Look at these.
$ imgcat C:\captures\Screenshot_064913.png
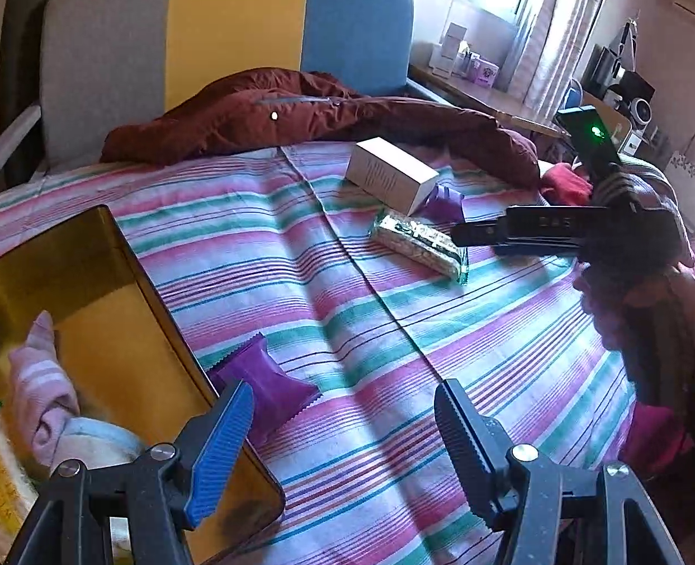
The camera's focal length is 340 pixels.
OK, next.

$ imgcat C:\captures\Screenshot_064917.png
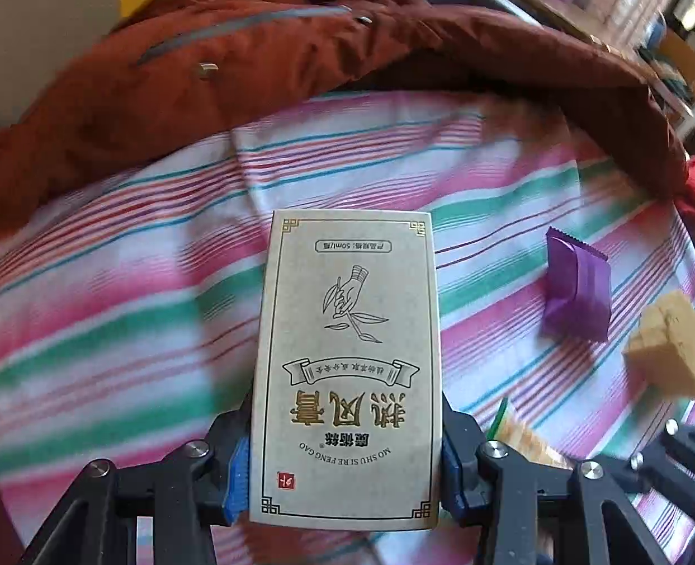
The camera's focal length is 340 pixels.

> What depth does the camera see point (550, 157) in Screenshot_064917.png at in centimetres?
About 23.7 cm.
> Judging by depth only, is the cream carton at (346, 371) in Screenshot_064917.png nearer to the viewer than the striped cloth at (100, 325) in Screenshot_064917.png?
Yes.
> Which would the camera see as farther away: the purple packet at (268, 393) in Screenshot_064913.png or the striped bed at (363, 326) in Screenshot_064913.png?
The striped bed.
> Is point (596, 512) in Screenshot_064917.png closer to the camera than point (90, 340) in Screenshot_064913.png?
Yes.
